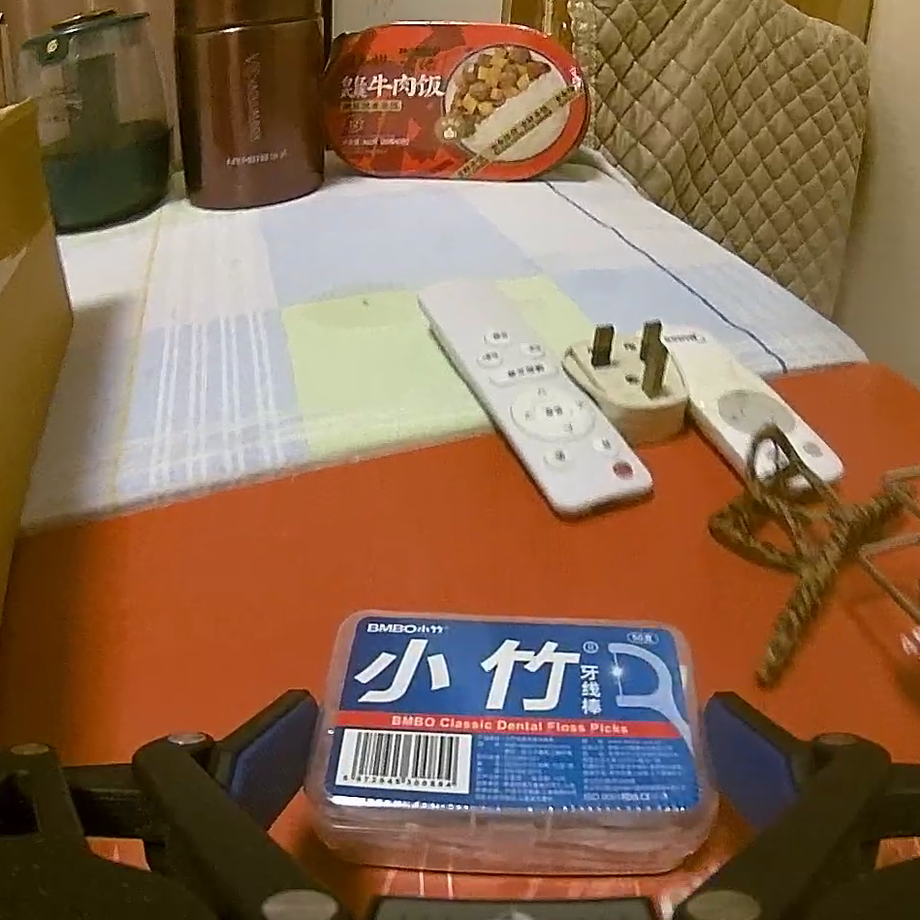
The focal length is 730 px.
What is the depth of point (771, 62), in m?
0.619
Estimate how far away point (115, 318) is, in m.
0.337
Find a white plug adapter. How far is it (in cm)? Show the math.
Pixel: (631, 376)
Endpoints: (604, 324), (652, 443)
Apparent size = sqrt((652 - 604)^2 + (443 - 324)^2) = 128 px
Actual size: about 5.0 cm
Distance = focal length * actual size / apparent size = 730 * 5.0 / 128 = 28.5 cm
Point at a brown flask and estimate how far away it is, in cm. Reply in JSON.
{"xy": [249, 26], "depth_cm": 38.8}
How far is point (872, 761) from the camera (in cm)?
8.8
